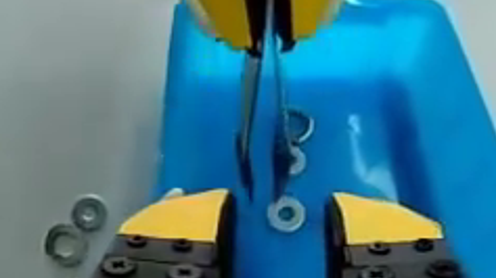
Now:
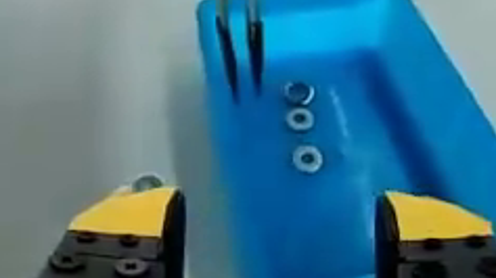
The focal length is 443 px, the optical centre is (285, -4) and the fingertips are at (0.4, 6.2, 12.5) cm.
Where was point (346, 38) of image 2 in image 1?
[372, 62]
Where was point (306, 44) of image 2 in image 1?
[328, 65]
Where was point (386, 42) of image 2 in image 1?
[415, 72]
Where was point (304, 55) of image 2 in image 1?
[324, 77]
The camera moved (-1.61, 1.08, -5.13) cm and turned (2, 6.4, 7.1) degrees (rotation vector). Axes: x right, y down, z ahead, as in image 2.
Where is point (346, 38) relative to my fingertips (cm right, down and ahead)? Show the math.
Same point in image 1: (372, 62)
Lens distortion: small
Without the rotation = (372, 62) rotated by (-2, -6.4, -7.1) degrees = (330, 69)
Shift in y = 69 − 38 = 31 px
Pixels from centre = 69 − (-4) = 73 px
Depth = (focal length × move down − pixels from centre × move ahead) / shift = (443 × 1.08 − 73 × (-5.13)) / 31 = (478.44 − (-374.49)) / 31 = 852.93 / 31 = 27.5 cm
Right of the camera = (x − centre x) × depth / focal length = (346 − 285) × 27.5 / 443 = 3.8 cm
Down from the camera = (y − centre y) × depth / focal length = (38 − (-4)) × 27.5 / 443 = 2.6 cm
From the fingertips = (right, down, depth) − fingertips = (3.8, 2.6, 27.5) − (0.4, 6.2, 12.5) = (3.4, -3.6, 15.0) cm
Between the fingers? no
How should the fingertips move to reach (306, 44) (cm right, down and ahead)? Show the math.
Same point in image 1: (328, 65)
Lens distortion: small
Without the rotation = (328, 65) rotated by (-2, -6.4, -7.1) degrees = (288, 78)
Shift in y = 78 − 44 = 34 px
Pixels from centre = 78 − (-4) = 82 px
Depth = (focal length × move down − pixels from centre × move ahead) / shift = (443 × 1.08 − 82 × (-5.13)) / 34 = (478.44 − (-420.66)) / 34 = 899.1 / 34 = 26.4 cm
Right of the camera = (x − centre x) × depth / focal length = (306 − 285) × 26.4 / 443 = 1.3 cm
Down from the camera = (y − centre y) × depth / focal length = (44 − (-4)) × 26.4 / 443 = 2.9 cm
From the fingertips = (right, down, depth) − fingertips = (1.3, 2.9, 26.4) − (0.4, 6.2, 12.5) = (0.9, -3.3, 13.9) cm
Between the fingers? no
